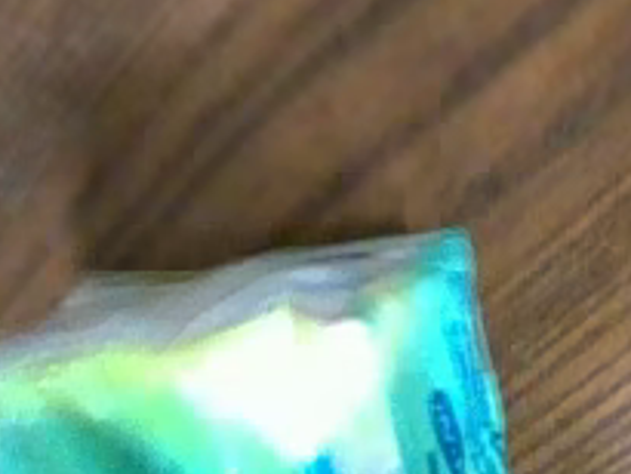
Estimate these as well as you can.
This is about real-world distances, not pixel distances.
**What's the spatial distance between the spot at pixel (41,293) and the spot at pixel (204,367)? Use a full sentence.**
A string stretched from the spot at pixel (41,293) to the spot at pixel (204,367) would measure 4.3 cm.

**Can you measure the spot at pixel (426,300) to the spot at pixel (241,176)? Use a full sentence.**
As the crow flies, the spot at pixel (426,300) to the spot at pixel (241,176) is 3.2 cm.

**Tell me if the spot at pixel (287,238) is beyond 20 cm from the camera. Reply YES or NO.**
NO

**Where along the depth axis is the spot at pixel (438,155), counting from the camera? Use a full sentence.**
From the viewpoint of this photo, the spot at pixel (438,155) is 10.4 cm away.

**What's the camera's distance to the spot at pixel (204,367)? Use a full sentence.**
As far as I can tell, the spot at pixel (204,367) is 9.2 cm from the camera.

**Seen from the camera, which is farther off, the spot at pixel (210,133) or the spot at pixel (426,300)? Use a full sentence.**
Of the spot at pixel (210,133) and the spot at pixel (426,300), the one sitting further away is the spot at pixel (210,133).

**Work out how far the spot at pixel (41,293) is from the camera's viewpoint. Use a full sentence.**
The estimated depth of the spot at pixel (41,293) from the camera is 12.8 cm.

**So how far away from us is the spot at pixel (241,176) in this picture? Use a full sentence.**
The depth at the spot at pixel (241,176) is 11.3 cm.

